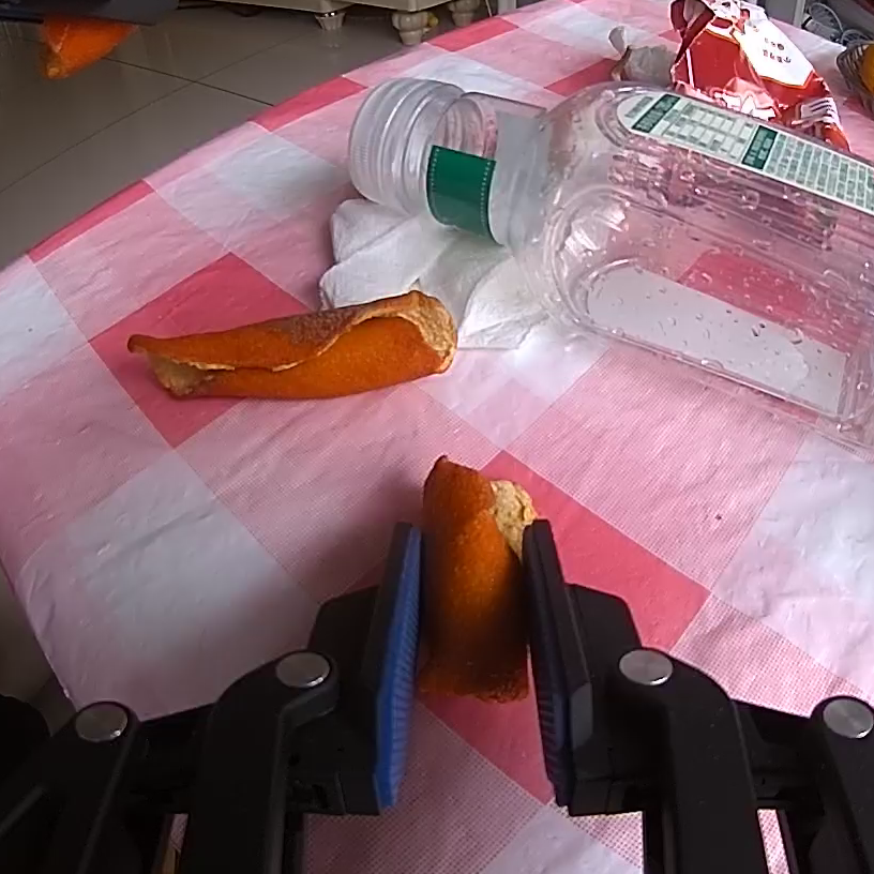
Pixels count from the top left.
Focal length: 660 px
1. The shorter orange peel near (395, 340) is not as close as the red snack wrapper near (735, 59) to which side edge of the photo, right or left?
right
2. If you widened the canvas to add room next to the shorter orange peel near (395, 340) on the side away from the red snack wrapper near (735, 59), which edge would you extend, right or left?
left
